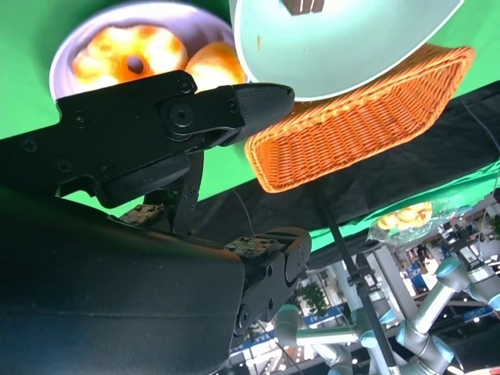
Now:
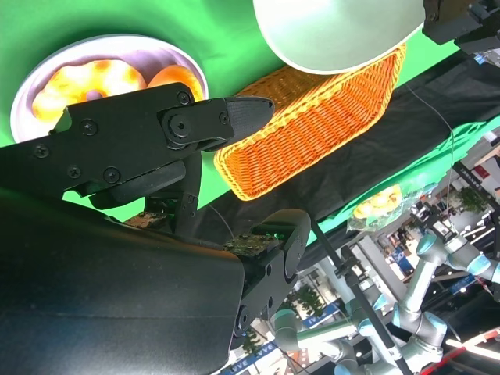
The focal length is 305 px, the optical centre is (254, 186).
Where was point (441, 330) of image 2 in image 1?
[447, 358]
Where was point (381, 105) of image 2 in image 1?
[431, 115]
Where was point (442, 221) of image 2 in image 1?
[470, 247]
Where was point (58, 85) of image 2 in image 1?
[100, 46]
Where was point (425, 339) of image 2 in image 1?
[428, 363]
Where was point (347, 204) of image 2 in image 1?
[372, 212]
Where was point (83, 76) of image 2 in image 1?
[126, 40]
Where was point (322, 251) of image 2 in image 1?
[337, 254]
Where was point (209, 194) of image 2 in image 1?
[234, 179]
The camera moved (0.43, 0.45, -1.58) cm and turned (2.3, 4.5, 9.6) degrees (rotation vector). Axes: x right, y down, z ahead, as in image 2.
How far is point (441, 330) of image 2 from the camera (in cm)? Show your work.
Same point in image 1: (447, 358)
Lens distortion: small
With the camera's turn undone = (447, 358) rotated by (-2.3, -4.5, -9.6) degrees = (444, 334)
Parallax in y = 334 − 330 = 4 px, too small to triangulate
Estimated depth ≈ 140.8 cm
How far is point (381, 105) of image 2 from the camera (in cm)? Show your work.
Same point in image 1: (431, 115)
Lens distortion: small
With the camera's turn undone = (431, 115) rotated by (-2.3, -4.5, -9.6) degrees = (386, 105)
Parallax in x = 386 − 381 = 5 px, too small to triangulate
Estimated depth ≈ 50.6 cm
